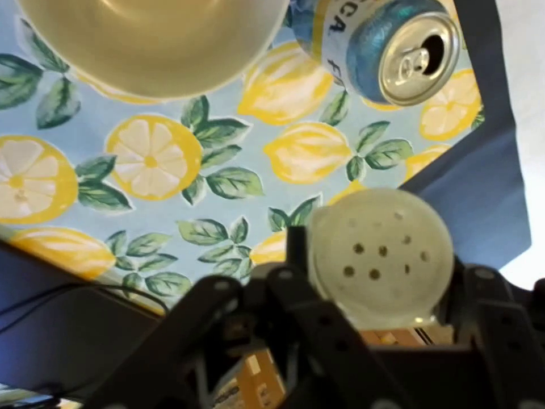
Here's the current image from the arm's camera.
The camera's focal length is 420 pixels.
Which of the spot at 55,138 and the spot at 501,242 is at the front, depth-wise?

spot at 55,138

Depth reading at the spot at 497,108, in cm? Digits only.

151.8

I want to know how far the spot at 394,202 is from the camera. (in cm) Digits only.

13.6

